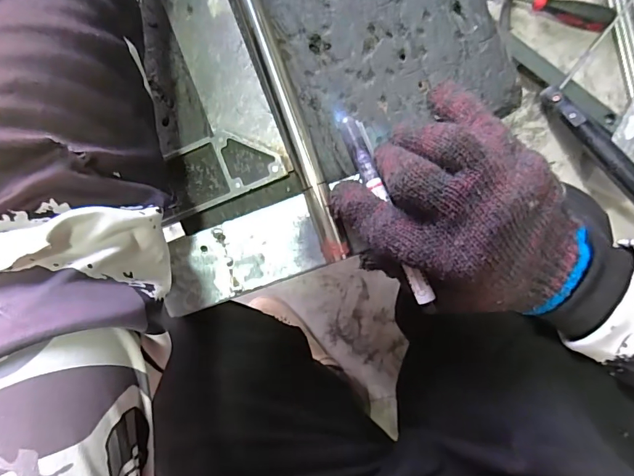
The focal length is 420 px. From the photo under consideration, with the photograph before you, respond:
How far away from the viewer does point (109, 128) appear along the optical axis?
0.660 feet

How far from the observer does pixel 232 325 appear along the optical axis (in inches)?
13.10

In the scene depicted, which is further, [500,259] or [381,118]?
[381,118]

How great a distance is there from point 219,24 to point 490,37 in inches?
7.02

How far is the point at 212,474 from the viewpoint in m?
0.299

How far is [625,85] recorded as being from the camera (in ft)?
2.113

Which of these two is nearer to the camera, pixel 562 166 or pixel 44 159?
pixel 44 159

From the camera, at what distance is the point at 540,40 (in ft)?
2.131

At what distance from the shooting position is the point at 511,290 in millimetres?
263

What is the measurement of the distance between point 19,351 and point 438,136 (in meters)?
0.217

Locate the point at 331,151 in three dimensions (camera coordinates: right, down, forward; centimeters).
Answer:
(0.9, -6.0, 29.7)

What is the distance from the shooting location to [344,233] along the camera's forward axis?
283 millimetres

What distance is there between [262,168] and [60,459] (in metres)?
0.202

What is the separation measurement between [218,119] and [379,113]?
11.0cm

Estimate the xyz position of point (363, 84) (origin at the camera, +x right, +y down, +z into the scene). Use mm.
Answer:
(31, -104, 289)

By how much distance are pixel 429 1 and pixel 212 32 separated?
14.5 centimetres

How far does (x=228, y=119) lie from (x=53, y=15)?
0.406ft

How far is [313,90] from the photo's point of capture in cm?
29.3

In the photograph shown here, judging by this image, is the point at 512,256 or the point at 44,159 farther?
the point at 512,256

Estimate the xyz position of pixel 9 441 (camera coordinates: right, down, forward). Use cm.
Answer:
(-9.6, 6.4, 12.6)

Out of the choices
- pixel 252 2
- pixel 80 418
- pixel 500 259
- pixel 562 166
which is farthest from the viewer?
pixel 562 166

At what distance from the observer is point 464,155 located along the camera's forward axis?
23.5cm

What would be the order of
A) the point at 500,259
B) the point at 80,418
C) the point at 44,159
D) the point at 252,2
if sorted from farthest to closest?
the point at 252,2, the point at 500,259, the point at 44,159, the point at 80,418
